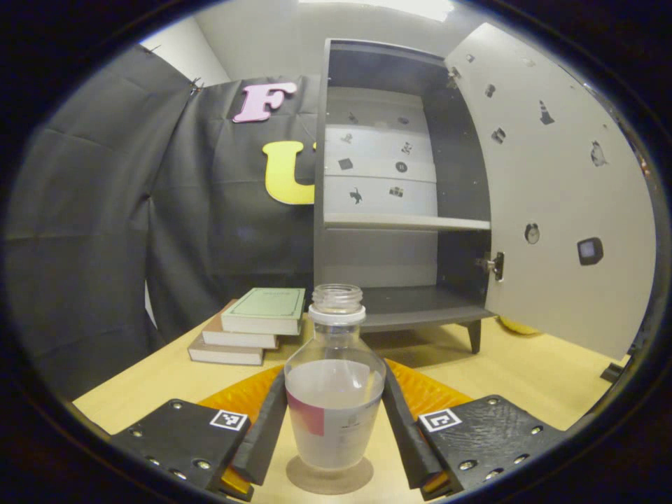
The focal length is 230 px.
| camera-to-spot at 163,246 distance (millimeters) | 752 |
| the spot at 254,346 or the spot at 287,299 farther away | spot at 287,299 |
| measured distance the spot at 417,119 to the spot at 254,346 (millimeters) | 983 |
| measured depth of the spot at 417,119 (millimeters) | 675 |
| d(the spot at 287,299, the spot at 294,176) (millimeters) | 557 |
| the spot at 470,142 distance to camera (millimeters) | 439 |
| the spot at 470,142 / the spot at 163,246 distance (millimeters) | 1172 |
